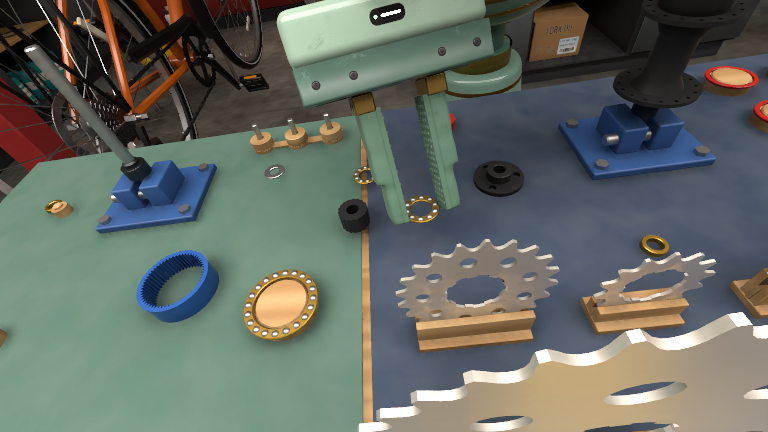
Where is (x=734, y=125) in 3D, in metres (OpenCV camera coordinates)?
(0.325, -0.084, 0.326)

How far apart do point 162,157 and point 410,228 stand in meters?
0.325

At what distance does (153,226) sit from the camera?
1.122 ft

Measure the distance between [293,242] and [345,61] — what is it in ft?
0.556

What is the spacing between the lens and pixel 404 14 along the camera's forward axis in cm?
18.3

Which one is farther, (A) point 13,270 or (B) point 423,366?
(A) point 13,270

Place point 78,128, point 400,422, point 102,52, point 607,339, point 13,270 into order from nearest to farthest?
point 400,422, point 607,339, point 13,270, point 78,128, point 102,52

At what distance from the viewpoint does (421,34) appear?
19.0 centimetres

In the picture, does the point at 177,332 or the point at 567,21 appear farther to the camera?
the point at 567,21

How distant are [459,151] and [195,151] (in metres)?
0.310

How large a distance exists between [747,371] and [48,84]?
3.636m

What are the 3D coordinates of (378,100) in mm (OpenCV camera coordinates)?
(-32, -681, 2072)

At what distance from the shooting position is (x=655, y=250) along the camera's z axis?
248mm

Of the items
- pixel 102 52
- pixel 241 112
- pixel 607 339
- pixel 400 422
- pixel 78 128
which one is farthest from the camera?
pixel 102 52

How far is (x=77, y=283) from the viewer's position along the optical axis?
1.011ft

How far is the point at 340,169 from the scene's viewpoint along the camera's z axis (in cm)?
36.2

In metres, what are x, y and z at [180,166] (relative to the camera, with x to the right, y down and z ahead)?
(-0.235, -0.057, 0.405)

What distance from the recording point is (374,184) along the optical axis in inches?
13.39

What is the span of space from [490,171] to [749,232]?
0.608 feet

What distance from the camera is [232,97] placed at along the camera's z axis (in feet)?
7.721

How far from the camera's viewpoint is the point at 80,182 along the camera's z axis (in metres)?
0.412

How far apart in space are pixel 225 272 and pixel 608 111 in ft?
1.184

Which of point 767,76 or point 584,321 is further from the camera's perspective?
point 767,76
